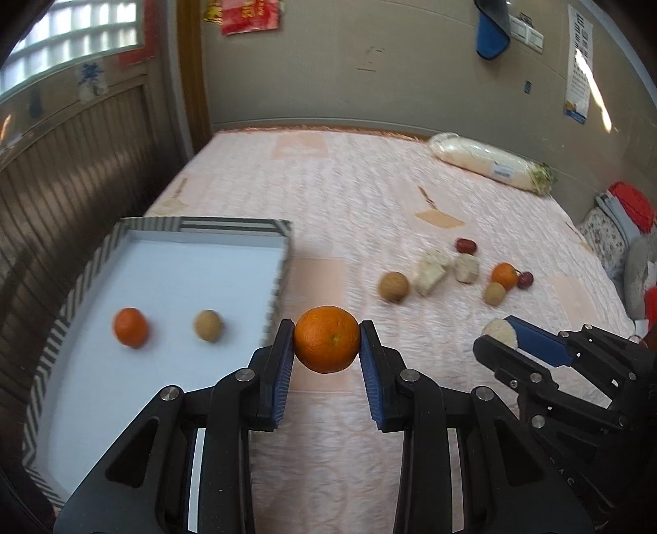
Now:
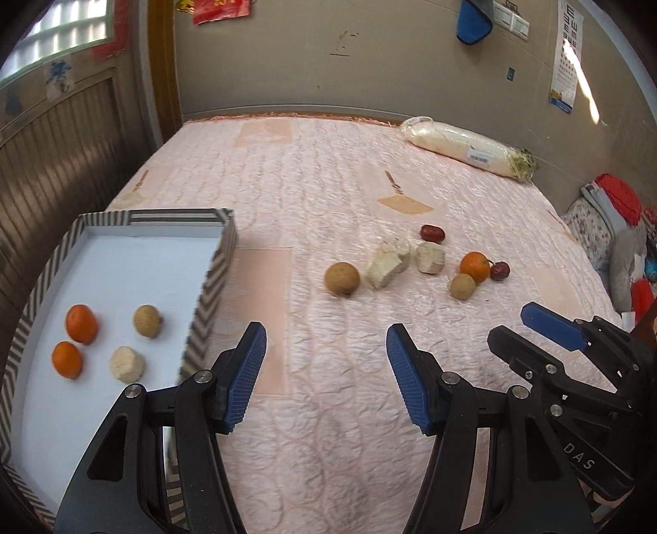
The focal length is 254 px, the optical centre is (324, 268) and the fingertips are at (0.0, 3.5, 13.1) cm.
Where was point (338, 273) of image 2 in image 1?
[392, 281]
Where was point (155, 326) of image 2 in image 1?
[216, 331]
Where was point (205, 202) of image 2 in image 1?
[253, 212]
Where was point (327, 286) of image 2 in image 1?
[380, 293]
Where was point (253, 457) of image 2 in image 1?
[319, 451]
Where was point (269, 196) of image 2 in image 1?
[316, 208]
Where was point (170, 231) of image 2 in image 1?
[224, 239]
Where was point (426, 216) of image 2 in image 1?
[459, 229]
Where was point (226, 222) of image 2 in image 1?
[285, 233]
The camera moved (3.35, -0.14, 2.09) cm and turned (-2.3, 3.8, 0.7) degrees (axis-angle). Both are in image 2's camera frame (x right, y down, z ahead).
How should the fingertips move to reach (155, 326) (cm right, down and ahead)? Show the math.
In image 1: (216, 331)
Lens distortion: too large to triangulate
Estimated depth ≈ 15.7 cm
Right of the camera ≈ -12.8 cm
Down from the camera ≈ 4.4 cm
From the fingertips = (right, down, depth) - fingertips = (-12.8, 4.4, 15.7) - (0.0, 3.5, 13.1) = (-12.8, 0.9, 2.6) cm
Is that point where the fingertips would close? no
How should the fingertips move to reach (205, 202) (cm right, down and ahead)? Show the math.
In image 1: (253, 212)
Lens distortion: too large to triangulate
Estimated depth ≈ 27.6 cm
Right of the camera ≈ -14.4 cm
Down from the camera ≈ -8.0 cm
From the fingertips = (right, down, depth) - fingertips = (-14.4, -8.0, 27.6) - (0.0, 3.5, 13.1) = (-14.4, -11.5, 14.5) cm
Is that point where the fingertips would close? no
